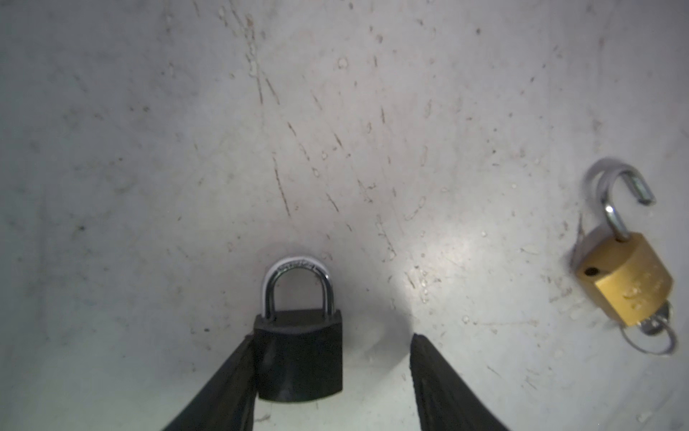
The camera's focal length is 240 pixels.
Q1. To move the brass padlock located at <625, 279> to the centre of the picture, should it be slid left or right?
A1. Left.

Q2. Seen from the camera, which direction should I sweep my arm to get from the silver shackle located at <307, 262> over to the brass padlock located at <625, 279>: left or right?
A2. Right.

